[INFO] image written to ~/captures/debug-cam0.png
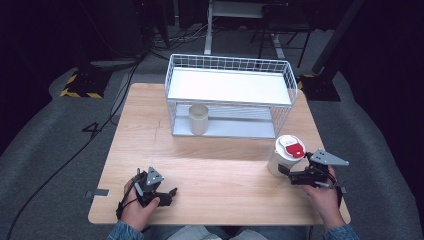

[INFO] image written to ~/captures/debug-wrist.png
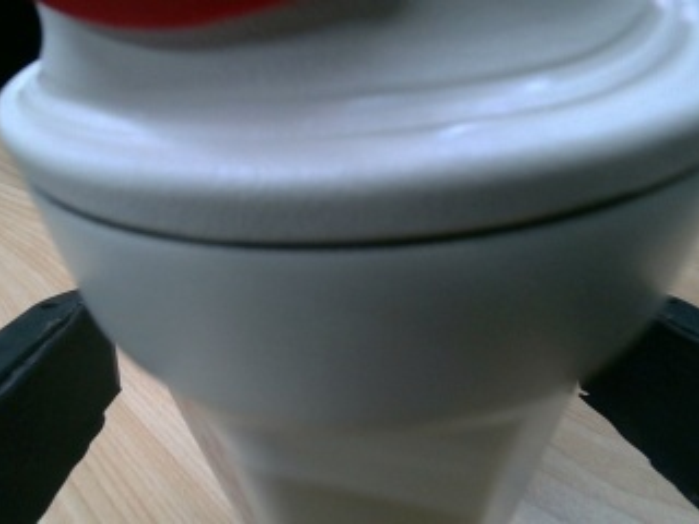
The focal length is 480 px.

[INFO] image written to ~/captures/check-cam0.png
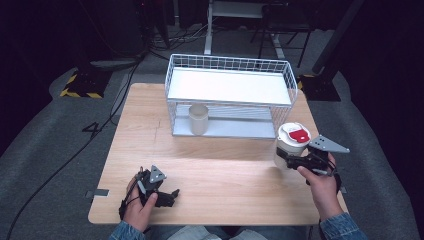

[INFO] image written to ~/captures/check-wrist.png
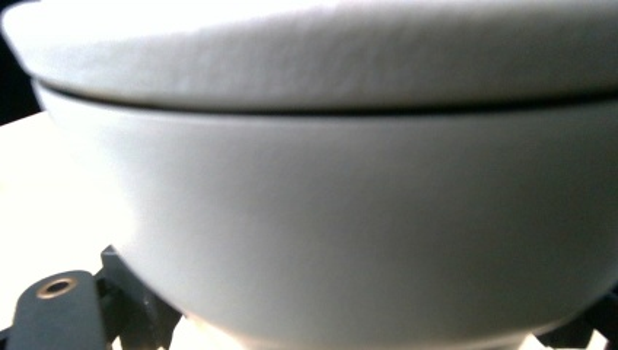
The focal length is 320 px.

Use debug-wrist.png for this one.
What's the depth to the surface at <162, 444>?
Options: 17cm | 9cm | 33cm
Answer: 17cm
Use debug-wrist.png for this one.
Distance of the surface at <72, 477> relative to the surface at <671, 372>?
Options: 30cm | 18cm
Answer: 18cm
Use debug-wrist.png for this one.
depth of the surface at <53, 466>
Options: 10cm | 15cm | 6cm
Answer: 6cm
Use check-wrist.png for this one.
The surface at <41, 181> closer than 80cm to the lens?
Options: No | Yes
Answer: Yes
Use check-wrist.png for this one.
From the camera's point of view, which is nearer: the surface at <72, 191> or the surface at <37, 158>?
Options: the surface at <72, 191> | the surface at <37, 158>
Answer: the surface at <72, 191>
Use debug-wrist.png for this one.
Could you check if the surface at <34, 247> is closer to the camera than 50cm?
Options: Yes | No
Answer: Yes
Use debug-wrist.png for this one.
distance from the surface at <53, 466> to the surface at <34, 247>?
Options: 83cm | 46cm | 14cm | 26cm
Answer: 26cm
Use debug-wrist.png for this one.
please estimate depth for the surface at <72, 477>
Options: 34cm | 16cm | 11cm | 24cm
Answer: 16cm
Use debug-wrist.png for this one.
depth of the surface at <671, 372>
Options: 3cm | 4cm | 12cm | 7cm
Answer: 7cm
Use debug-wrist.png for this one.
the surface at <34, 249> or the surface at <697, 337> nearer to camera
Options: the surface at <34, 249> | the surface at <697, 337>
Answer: the surface at <697, 337>
